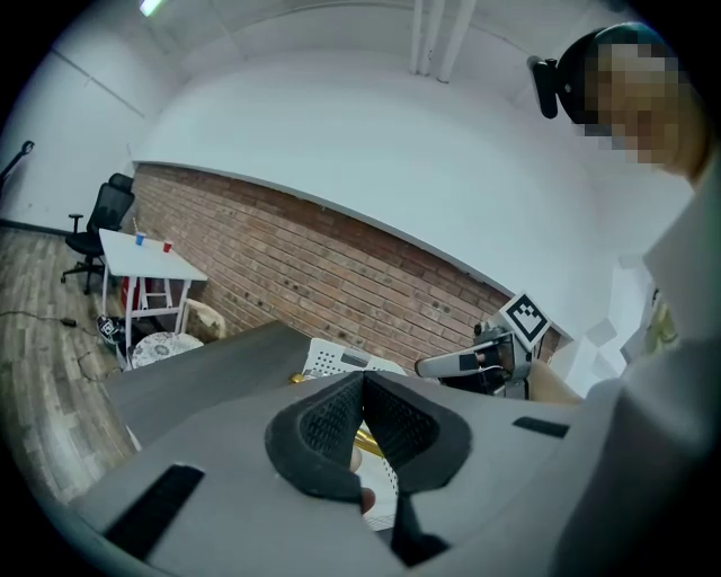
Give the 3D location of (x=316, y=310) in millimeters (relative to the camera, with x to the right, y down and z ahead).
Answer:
(-248, 122, 890)

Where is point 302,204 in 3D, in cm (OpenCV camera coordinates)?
(-34.4, -48.2, 89.5)

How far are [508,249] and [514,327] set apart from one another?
32.27 inches

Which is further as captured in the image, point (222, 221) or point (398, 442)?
point (222, 221)

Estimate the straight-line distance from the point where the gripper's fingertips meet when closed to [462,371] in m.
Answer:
0.14

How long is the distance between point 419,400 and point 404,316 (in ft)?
2.75

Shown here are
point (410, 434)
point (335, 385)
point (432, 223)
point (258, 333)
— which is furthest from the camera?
point (432, 223)

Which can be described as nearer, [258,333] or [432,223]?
[258,333]

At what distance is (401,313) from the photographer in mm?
874

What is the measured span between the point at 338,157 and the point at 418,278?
769mm

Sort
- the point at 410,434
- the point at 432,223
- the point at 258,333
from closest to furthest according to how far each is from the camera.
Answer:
the point at 410,434 < the point at 258,333 < the point at 432,223

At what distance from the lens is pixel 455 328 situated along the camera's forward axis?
862mm

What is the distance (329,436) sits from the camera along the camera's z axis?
63 mm

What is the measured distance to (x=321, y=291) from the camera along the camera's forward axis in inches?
35.03

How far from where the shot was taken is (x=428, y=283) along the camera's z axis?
34.20 inches

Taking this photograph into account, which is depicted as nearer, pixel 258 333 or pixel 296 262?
pixel 258 333

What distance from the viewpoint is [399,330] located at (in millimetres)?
874

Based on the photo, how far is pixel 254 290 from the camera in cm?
90.4

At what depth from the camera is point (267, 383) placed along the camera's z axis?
0.43 metres

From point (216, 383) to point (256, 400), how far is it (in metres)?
0.47

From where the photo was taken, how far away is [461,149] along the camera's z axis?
0.70 metres

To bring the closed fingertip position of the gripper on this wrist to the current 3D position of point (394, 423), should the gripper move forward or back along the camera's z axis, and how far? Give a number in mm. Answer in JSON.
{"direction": "back", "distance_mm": 37}

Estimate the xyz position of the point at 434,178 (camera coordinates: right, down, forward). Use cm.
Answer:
(35.9, -54.5, 72.5)

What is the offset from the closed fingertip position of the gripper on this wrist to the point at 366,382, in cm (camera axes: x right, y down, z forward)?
(-0.5, 1.0, -0.5)

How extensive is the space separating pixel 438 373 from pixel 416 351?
748 mm

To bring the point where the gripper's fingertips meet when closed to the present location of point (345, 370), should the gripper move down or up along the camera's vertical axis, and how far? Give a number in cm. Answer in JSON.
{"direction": "down", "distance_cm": 16.3}

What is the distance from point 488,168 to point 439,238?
548 millimetres
